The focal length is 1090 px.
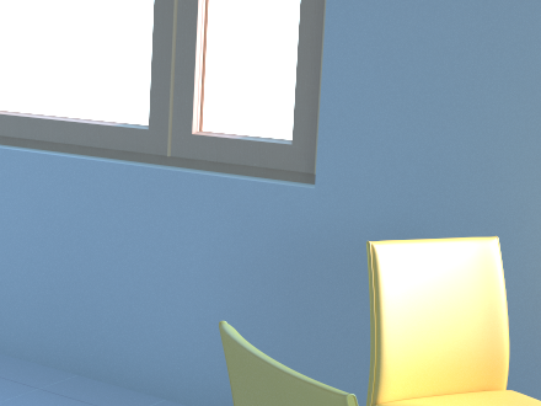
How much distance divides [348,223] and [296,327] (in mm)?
346

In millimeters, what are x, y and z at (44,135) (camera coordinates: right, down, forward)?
(-754, -224, 3595)

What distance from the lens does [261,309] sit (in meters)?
3.17

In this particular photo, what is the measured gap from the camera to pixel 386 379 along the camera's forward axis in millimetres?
2322

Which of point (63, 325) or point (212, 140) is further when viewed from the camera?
point (63, 325)

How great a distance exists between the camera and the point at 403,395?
2367mm

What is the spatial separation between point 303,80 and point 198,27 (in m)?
0.39

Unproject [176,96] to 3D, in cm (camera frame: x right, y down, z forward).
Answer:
(-29, -32, 331)

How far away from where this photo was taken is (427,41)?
283 cm

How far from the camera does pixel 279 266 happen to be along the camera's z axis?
10.2ft

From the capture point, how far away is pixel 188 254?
3.28 meters

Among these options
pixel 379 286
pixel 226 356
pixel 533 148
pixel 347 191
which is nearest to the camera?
pixel 226 356

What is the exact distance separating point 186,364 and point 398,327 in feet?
3.73

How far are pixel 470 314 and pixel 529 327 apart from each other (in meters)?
0.40

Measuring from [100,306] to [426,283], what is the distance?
55.2 inches

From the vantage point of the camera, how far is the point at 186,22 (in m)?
3.27

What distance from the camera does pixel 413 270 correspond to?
7.80 ft

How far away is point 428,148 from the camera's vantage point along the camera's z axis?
2.86 metres

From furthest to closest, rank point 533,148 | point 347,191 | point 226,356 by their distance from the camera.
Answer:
point 347,191 → point 533,148 → point 226,356

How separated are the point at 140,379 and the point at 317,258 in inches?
29.9

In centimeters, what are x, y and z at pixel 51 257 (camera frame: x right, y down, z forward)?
(-72, 18, 356)

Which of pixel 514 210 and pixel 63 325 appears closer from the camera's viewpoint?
pixel 514 210

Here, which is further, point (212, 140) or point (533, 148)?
point (212, 140)
